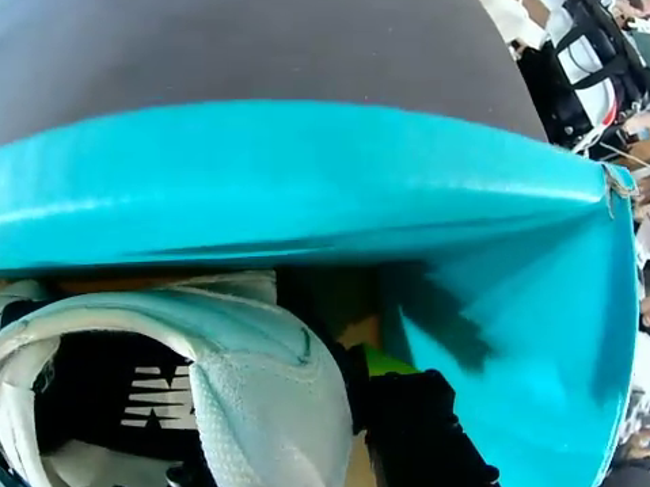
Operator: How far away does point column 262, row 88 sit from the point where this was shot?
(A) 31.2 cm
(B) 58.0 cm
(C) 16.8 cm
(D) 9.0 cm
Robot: (C)
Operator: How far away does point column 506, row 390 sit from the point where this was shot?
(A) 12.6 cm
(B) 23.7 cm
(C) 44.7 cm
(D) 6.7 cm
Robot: (D)
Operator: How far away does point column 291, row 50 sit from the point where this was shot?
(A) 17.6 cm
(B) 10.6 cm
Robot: (A)
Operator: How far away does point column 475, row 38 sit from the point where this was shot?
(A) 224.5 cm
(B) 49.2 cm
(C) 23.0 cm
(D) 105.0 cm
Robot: (C)
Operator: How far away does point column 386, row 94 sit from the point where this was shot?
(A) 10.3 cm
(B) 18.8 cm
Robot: (B)
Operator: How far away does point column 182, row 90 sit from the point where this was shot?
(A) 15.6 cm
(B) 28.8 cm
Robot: (A)
